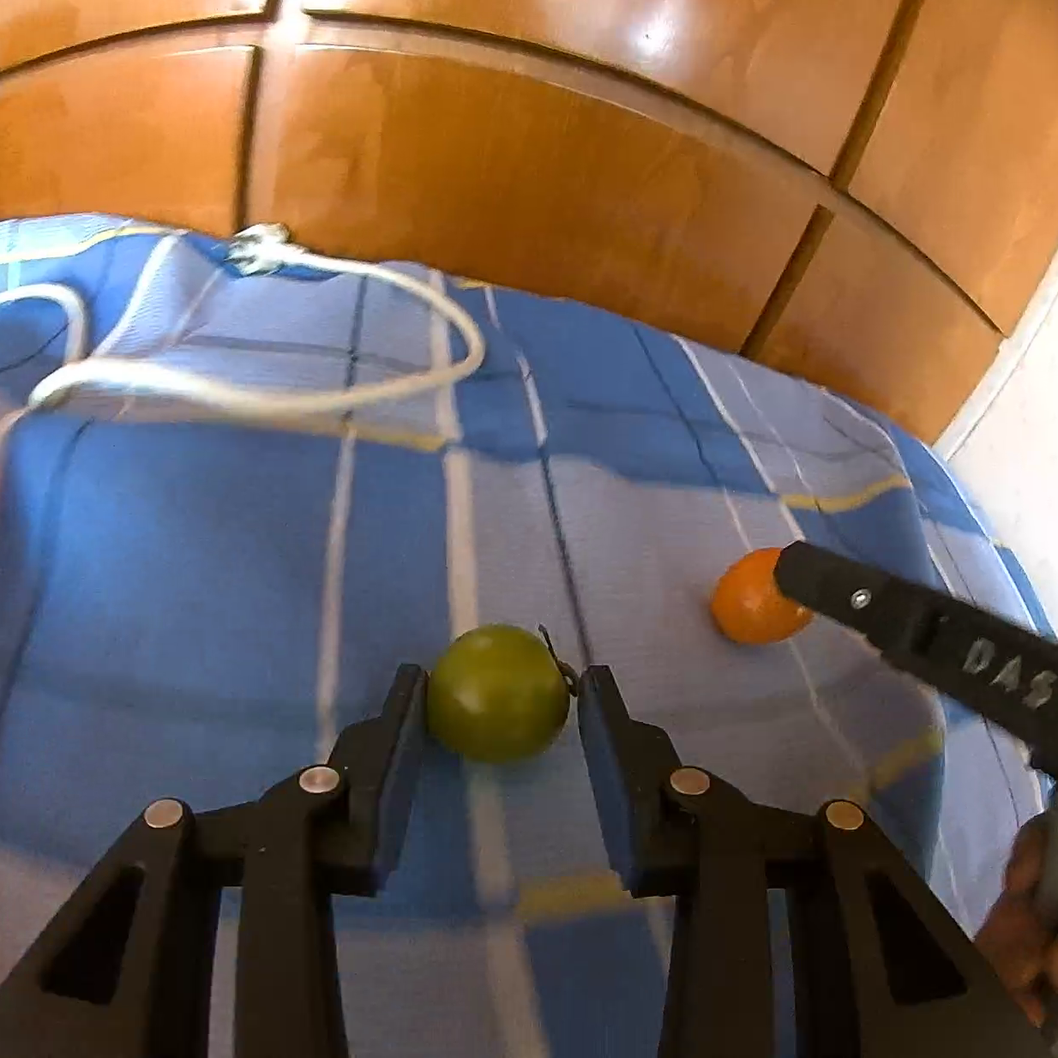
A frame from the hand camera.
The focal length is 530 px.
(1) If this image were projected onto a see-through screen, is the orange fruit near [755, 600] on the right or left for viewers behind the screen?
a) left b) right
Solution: a)
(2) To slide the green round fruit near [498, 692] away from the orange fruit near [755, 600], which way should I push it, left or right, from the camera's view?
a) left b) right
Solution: a)
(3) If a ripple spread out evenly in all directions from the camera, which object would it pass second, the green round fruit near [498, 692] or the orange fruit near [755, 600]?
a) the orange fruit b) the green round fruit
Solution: a)
